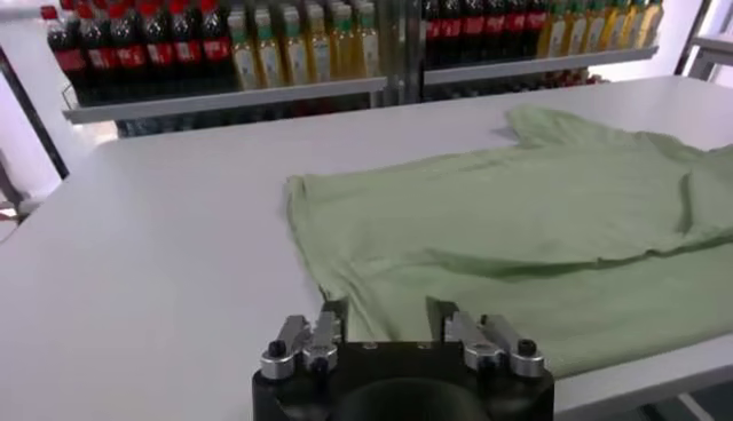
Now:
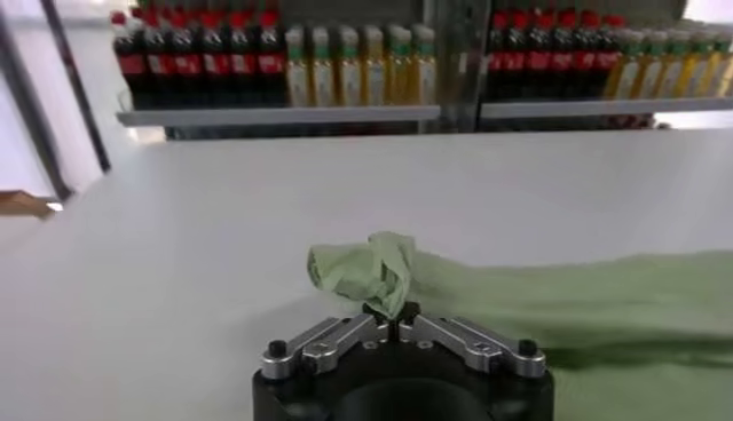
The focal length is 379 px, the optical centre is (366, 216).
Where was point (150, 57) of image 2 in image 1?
[90, 51]
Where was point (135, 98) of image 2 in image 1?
[80, 95]
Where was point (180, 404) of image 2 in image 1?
[171, 348]
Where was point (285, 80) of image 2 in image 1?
[233, 64]
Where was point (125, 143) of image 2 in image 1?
[76, 141]
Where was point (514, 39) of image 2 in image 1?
[449, 6]
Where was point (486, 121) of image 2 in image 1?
[430, 88]
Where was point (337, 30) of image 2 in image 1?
[278, 9]
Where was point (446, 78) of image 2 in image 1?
[388, 49]
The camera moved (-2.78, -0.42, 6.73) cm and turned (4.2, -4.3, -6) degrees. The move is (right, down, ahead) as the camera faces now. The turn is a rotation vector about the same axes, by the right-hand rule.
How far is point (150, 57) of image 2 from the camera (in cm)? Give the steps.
Same point in image 1: (90, 51)
Lens distortion: small
With the camera's turn undone = (90, 51) rotated by (-4.2, 4.3, 6) degrees = (154, 66)
Disparity in y = 66 − 57 = 9 px, too small to triangulate
Estimated depth ≈ 96.1 cm
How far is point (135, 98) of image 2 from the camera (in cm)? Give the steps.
Same point in image 1: (80, 95)
Lens distortion: small
With the camera's turn undone = (80, 95) rotated by (-4.2, 4.3, 6) degrees = (139, 105)
Disparity in y = 105 − 98 = 7 px, too small to triangulate
Estimated depth ≈ 101.1 cm
